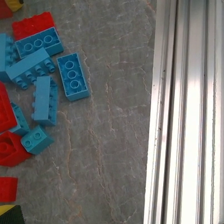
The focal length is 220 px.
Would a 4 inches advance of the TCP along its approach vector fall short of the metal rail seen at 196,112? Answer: Yes
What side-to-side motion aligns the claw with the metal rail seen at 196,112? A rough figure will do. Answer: Right 0.10 meters
